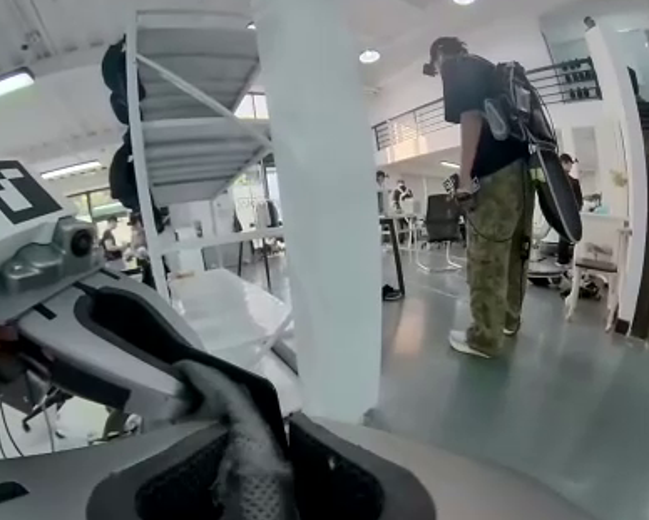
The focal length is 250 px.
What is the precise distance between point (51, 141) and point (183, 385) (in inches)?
184.79

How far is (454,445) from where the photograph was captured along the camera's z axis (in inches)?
28.18

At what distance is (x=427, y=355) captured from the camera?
1.34m

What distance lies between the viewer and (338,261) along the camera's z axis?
76.1cm

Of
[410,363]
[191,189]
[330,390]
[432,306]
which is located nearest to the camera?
[330,390]

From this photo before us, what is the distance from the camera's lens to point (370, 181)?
0.80 meters

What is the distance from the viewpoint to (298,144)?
702mm

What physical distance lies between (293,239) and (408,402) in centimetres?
81.5

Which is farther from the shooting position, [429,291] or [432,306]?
[429,291]

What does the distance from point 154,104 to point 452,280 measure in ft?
10.32

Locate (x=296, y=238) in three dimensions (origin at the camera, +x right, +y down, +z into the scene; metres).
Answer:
(-0.084, -0.069, 0.796)

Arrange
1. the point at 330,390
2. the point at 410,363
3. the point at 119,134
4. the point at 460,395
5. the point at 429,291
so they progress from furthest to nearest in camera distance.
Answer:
1. the point at 119,134
2. the point at 429,291
3. the point at 410,363
4. the point at 460,395
5. the point at 330,390

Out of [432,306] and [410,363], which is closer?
[410,363]

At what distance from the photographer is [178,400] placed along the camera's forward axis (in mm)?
94

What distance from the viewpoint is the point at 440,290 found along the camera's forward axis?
2.54m

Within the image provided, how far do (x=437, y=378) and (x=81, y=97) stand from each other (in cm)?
415.2

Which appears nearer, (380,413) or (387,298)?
(380,413)

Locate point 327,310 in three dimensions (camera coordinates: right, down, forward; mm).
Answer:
(10, 151, 763)

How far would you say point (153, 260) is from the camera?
25.75 inches

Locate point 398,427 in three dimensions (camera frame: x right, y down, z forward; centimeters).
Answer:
(30.3, 60.3, 82.8)

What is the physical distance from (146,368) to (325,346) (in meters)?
0.73

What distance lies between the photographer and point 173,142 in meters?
0.83

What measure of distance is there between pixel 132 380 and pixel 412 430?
3.296ft
